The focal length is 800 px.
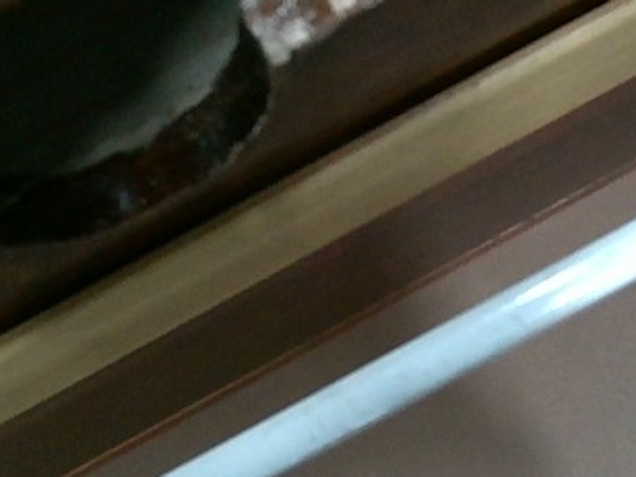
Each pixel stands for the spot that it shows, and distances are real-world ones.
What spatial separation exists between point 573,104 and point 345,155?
0.048m

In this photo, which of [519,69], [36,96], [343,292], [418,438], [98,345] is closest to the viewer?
[36,96]

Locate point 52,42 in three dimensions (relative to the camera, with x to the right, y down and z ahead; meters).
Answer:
(-0.029, -0.022, 0.093)

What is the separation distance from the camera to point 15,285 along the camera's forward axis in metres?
0.125

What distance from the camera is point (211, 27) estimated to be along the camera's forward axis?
102 millimetres

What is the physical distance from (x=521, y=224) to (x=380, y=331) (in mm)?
59

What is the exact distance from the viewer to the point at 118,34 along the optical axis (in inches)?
3.81

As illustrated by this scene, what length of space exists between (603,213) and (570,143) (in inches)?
2.49

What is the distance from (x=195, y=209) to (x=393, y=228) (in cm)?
8.4

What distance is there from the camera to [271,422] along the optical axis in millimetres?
120

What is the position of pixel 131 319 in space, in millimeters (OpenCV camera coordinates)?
(-32, 14, 146)

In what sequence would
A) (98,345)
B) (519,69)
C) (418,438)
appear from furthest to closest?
(418,438), (98,345), (519,69)

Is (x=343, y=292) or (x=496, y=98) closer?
(x=496, y=98)

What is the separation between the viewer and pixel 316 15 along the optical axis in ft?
0.329

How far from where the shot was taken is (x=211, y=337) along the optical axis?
0.718 feet

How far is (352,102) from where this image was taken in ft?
0.398

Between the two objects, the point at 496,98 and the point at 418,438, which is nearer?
the point at 496,98

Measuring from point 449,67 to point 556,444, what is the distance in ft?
0.535

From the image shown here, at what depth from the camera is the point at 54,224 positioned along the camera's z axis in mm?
115

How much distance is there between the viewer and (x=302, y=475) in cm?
26.5

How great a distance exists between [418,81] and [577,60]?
0.030m

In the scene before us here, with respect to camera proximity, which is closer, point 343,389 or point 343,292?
point 343,389

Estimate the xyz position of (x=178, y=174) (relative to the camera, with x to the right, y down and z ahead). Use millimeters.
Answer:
(-20, -9, 119)
